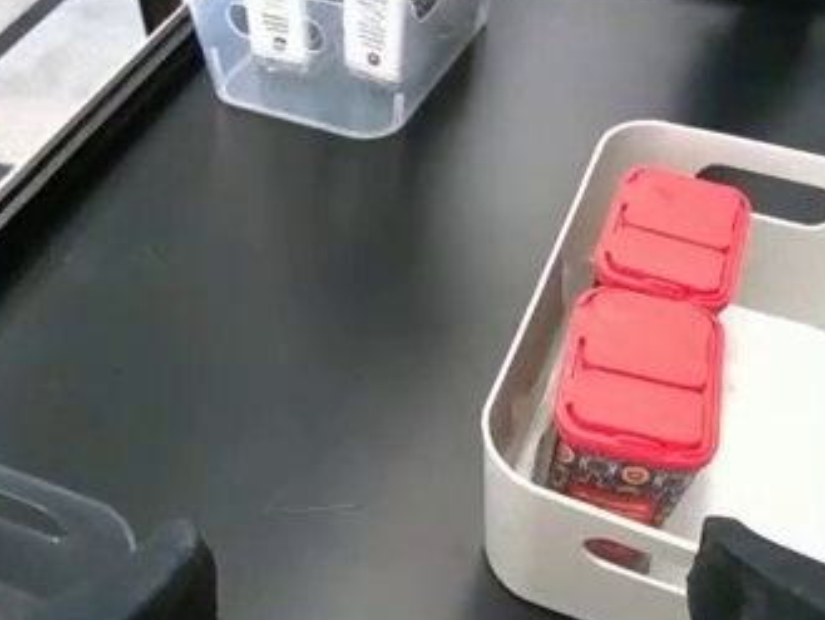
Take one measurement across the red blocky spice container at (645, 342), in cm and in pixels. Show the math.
True size ≈ 4.8 cm
Opposite edges: (558, 394), (719, 422)
Size in pixels = √((719 − 558)² + (422 − 394)²) = 163 px
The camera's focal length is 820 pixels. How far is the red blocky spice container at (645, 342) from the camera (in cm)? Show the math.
Depth = focal length × true size / size in pixels = 820 × 4.8 / 163 = 24.1 cm
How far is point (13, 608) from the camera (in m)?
0.297
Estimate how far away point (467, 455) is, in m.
0.336
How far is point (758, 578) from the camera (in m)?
0.087
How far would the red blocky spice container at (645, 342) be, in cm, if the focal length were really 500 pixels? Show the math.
Depth = focal length × true size / size in pixels = 500 × 4.8 / 163 = 14.7 cm
